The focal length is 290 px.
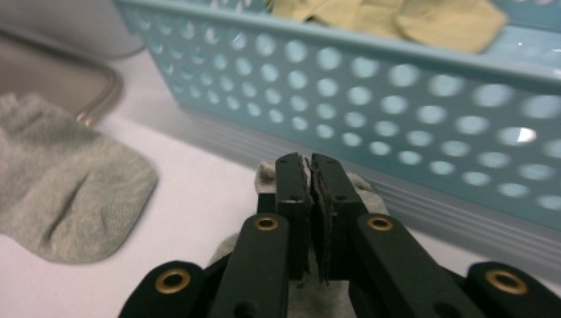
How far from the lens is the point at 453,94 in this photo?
4.15 inches

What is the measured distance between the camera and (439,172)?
0.140 meters

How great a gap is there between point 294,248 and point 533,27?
28.9 centimetres

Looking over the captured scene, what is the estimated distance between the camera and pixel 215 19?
0.416 feet

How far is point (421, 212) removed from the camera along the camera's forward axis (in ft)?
0.485

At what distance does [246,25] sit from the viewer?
12.2 centimetres

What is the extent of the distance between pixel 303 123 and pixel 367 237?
10.4 cm

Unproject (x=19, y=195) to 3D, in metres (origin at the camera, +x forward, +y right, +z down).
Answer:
(0.175, -0.159, 0.022)

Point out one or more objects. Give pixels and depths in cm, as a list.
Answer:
- flat grey sock [60,192]: 16.1 cm
- blue basket [397,85]: 11.3 cm

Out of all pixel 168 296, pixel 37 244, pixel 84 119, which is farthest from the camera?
pixel 84 119

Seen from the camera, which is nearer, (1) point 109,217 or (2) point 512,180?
(2) point 512,180

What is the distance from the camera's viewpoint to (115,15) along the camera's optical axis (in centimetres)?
22.7

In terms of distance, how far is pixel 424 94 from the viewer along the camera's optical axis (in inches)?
4.37

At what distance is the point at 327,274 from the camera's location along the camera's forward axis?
0.074 m

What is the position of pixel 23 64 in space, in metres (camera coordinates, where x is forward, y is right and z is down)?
(0.260, -0.233, -0.086)

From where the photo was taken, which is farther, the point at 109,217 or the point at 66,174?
the point at 66,174

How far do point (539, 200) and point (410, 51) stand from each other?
9.3cm

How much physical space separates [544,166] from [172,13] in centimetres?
17.3
